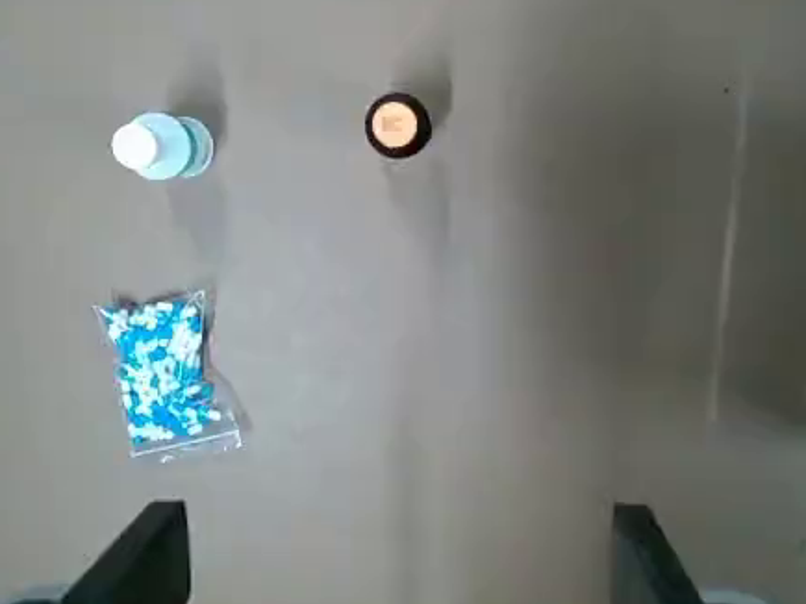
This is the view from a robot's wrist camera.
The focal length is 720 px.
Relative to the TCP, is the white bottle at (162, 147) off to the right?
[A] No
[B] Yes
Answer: [A] No
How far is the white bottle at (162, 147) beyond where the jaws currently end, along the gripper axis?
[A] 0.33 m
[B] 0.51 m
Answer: [A] 0.33 m
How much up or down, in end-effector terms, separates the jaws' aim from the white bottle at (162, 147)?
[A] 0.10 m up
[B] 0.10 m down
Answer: [A] 0.10 m up
